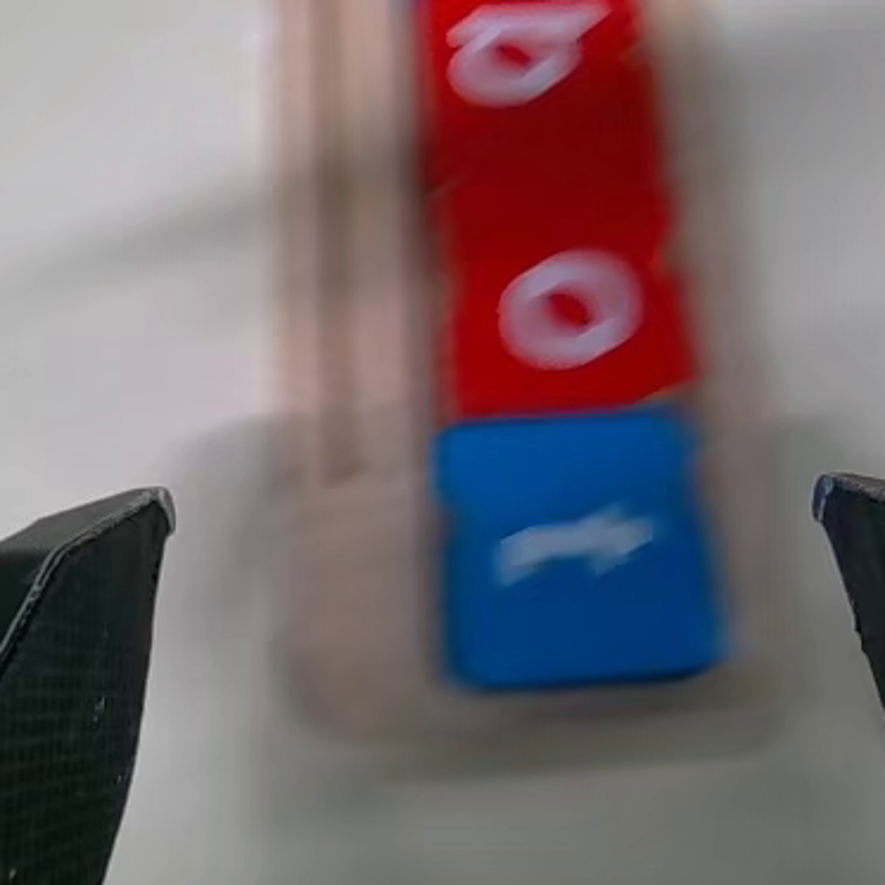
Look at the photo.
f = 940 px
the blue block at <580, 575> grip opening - 3.0 cm
